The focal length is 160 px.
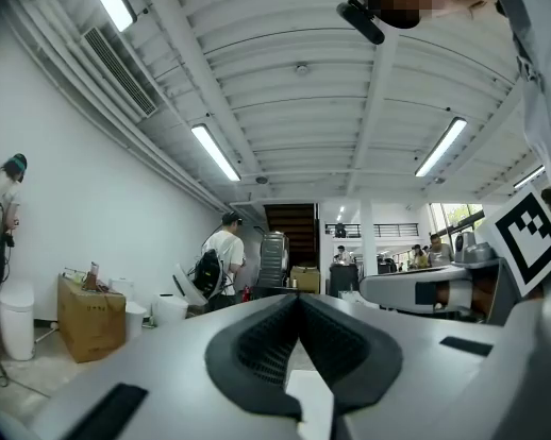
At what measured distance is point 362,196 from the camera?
9.986ft

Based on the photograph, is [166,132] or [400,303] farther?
[166,132]

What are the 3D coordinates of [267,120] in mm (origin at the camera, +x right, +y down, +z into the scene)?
(-125, -1268, 1859)

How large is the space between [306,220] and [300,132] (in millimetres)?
2464

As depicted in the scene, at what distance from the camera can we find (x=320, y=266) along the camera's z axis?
3.109 meters

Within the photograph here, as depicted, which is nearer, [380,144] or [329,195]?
[380,144]

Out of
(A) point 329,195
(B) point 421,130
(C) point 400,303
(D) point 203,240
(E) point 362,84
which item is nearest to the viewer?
(C) point 400,303

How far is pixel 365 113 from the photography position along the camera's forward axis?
4.786 feet

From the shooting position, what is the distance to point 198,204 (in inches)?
140.49

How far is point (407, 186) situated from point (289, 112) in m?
2.956

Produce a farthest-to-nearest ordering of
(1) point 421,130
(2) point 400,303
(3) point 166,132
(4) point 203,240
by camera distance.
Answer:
(4) point 203,240, (3) point 166,132, (1) point 421,130, (2) point 400,303

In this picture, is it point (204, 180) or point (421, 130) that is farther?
point (204, 180)

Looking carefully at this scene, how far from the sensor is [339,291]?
2.550 meters

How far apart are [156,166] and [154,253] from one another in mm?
1452

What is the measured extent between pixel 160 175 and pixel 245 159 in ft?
5.241

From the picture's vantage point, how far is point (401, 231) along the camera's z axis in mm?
4156

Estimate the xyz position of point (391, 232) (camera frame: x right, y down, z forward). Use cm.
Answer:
(360.8, 40.0, 422.2)

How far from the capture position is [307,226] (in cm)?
420.2

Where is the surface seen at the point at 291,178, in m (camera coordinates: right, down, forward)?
(0.316, -0.830, 3.079)

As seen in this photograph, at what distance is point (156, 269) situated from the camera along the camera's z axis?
96.12 inches

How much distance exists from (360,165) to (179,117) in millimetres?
2566

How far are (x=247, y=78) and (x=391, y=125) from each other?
183.5cm

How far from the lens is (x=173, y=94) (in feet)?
4.855
